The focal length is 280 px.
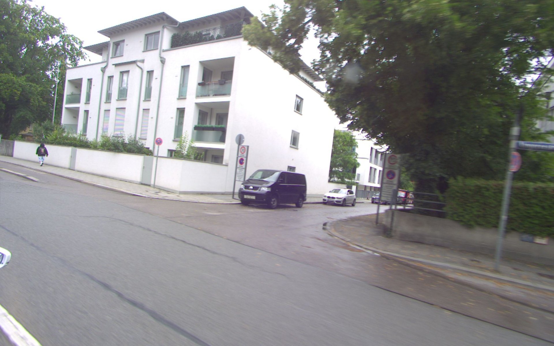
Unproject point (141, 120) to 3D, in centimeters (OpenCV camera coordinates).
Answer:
(-1069, -453, 2230)

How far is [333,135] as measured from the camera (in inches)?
1211

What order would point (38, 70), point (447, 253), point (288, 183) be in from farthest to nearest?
point (38, 70)
point (288, 183)
point (447, 253)

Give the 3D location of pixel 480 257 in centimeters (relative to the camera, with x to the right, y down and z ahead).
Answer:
(530, 194, 745)

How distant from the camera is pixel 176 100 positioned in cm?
2027

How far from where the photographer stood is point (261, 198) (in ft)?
43.7

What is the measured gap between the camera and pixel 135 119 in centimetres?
2236

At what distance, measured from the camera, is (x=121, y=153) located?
1748cm

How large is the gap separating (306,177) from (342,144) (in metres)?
13.9

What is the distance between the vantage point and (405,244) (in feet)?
27.9

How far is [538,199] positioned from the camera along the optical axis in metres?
7.28

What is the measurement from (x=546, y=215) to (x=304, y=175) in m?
19.5

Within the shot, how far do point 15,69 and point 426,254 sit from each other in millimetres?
45518

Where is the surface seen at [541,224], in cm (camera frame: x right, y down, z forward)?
(675, 107, 730)

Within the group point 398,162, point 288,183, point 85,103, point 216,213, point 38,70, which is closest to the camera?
point 398,162

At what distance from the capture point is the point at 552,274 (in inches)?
257

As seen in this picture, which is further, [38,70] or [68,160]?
[38,70]

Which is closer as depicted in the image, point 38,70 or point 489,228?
point 489,228

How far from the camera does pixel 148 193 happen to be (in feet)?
45.0

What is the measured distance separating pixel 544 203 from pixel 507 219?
33.6 inches

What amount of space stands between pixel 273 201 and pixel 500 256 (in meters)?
9.11

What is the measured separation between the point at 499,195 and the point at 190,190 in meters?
13.0
